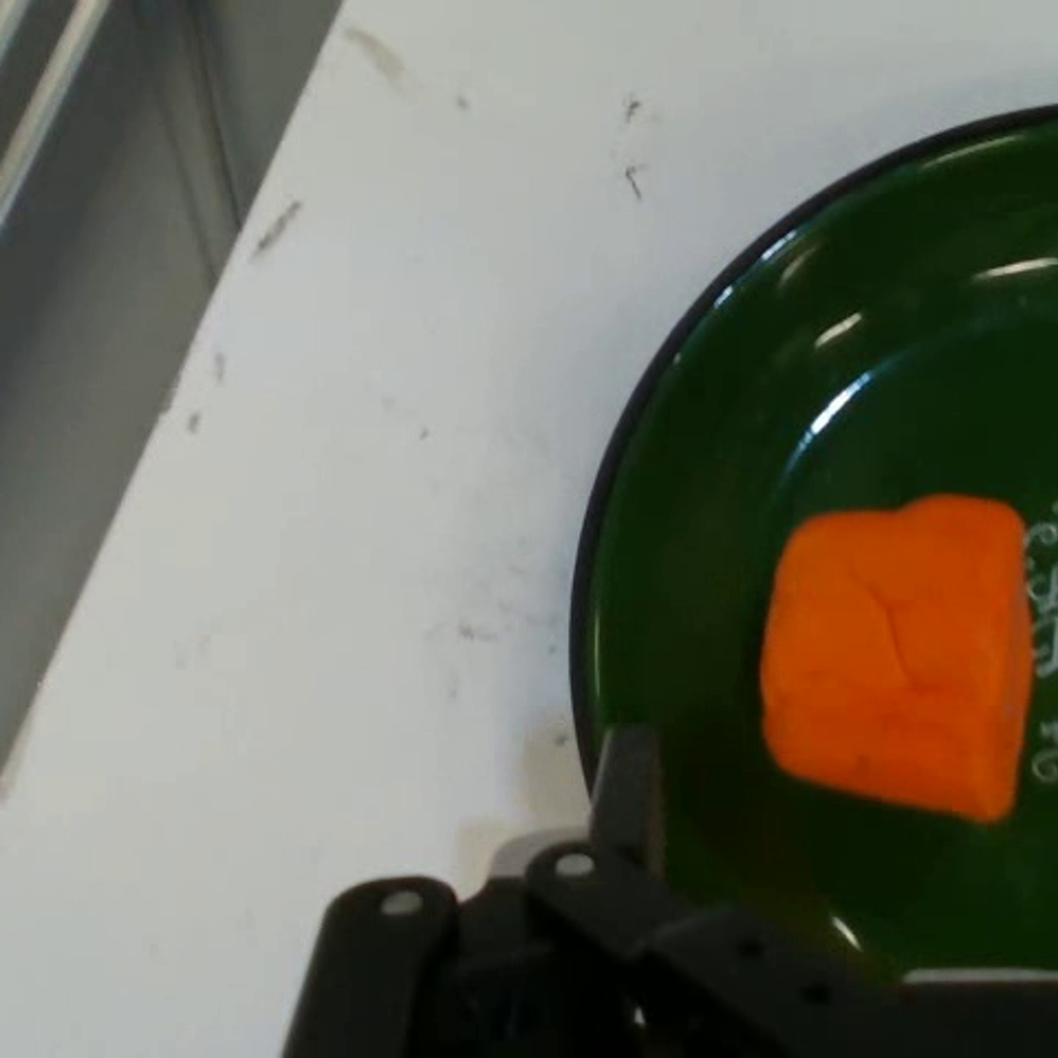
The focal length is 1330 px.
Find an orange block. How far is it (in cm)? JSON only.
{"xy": [902, 653], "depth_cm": 24.7}
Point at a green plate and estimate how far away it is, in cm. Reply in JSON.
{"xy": [728, 397], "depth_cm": 30.3}
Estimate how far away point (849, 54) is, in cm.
33.7
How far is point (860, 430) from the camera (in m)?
0.31
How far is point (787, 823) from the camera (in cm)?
29.5
